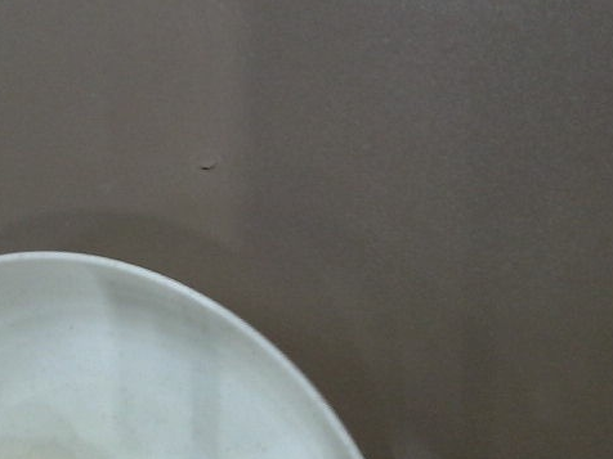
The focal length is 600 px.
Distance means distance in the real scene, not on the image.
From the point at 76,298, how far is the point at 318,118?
0.292ft

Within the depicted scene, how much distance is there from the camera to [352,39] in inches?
6.52

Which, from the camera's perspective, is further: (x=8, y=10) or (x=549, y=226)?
(x=8, y=10)

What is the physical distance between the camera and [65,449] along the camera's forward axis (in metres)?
0.183

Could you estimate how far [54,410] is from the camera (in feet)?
0.601

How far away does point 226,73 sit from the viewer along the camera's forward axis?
6.85 inches

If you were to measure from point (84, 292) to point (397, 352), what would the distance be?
92 mm

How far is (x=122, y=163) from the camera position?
18.2cm

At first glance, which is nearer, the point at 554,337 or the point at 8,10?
the point at 554,337

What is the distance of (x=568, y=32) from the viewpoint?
0.153 m

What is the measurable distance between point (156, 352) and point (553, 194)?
11.8 cm

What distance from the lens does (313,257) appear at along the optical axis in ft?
0.552

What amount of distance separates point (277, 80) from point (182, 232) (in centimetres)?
5.3

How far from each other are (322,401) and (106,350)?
6.7 cm

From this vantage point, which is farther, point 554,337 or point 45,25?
point 45,25

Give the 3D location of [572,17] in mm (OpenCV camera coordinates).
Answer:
(67, -54, 153)

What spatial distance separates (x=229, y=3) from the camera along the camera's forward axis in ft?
0.570

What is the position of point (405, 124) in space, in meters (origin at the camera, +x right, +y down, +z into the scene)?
(0.027, -0.029, 0.163)

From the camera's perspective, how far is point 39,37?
188mm

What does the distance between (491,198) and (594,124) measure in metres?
0.031

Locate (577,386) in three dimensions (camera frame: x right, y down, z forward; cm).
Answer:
(6.9, 4.0, 15.3)
